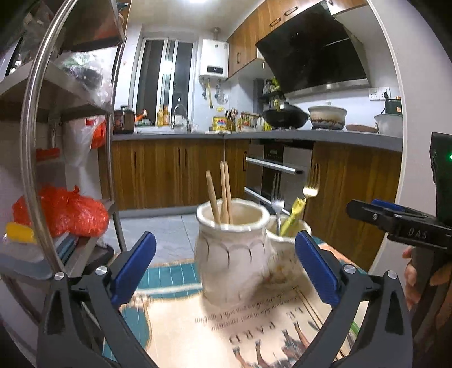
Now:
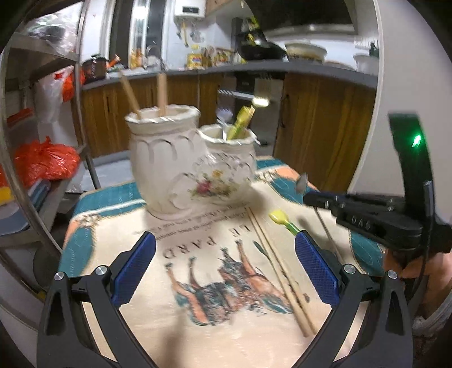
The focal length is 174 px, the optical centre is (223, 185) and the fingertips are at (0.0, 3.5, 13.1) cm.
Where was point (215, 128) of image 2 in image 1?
[271, 219]
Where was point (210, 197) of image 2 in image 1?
[268, 285]
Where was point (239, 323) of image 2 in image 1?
out of view
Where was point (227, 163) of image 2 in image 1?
[290, 259]
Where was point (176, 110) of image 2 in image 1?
[244, 207]
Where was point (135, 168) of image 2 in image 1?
[203, 265]
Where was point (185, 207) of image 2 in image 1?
[246, 296]
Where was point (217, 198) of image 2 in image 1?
[274, 285]
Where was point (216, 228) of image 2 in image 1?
[274, 314]
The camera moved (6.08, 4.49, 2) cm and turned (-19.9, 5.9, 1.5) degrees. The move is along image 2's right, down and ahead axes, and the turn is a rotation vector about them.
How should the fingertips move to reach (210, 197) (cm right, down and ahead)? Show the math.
In image 1: (268, 285)
Lens distortion: too large to triangulate
Depth ≈ 24.0 cm
Right of the camera = (x − centre x) × depth ÷ focal length = (210 − 223) × 24.0 ÷ 174 = -1.8 cm
Down from the camera = (y − centre y) × depth ÷ focal length = (197 − 185) × 24.0 ÷ 174 = 1.7 cm
Offset = (right, down, depth) − fingertips = (-1.8, 1.7, 24.0) − (0.0, 3.5, 13.1) = (-1.8, -1.8, 10.9) cm
Between the fingers? no
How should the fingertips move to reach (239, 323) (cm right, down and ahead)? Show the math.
In image 1: out of view, so can't triangulate
Depth ≈ 11.6 cm
Right of the camera ≈ 1.4 cm
Down from the camera ≈ 12.0 cm
Offset = (right, down, depth) − fingertips = (1.4, 12.0, 11.6) − (0.0, 3.5, 13.1) = (1.4, 8.5, -1.5) cm
Between the fingers? no
